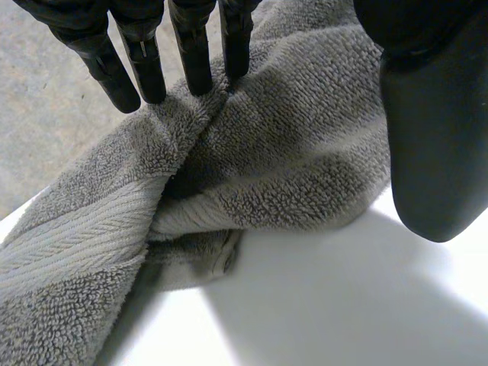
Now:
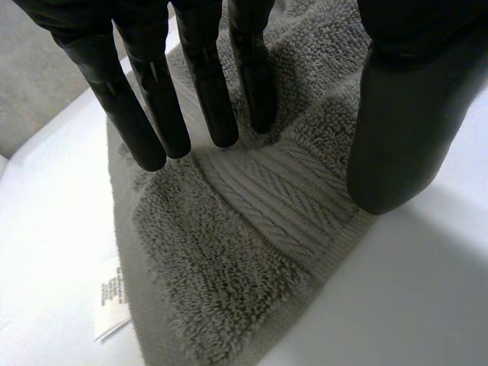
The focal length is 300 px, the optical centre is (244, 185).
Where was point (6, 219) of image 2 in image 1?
out of view
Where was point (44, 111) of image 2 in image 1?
[16, 196]
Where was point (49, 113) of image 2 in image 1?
[21, 199]
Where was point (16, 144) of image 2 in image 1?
out of view
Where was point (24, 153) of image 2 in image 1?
out of view
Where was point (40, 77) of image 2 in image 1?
[16, 165]
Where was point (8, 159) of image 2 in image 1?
out of view
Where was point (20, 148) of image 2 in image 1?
out of view
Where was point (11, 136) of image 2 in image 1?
out of view
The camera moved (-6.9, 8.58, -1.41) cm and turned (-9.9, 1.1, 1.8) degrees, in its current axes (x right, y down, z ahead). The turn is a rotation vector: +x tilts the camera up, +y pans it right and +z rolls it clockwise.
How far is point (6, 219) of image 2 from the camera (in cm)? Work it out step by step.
Match in image 1: out of view, so can't triangulate
Depth ≈ 36.1 cm
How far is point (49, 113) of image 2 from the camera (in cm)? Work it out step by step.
Match in image 1: (21, 199)
Lens distortion: small
Corrected for the turn = (21, 199) rotated by (9.9, -1.1, -1.8) degrees = (11, 154)
Shift in y = 154 − 113 = 41 px
Pixels from centre = 154 − 185 = -31 px
Depth = (focal length × move down − pixels from centre × move ahead) ÷ shift = (300 × 8.58 − (-31) × (-1.41)) ÷ 41 = (2574 − 43.71) ÷ 41 = 2530.29 ÷ 41 = 61.7 cm
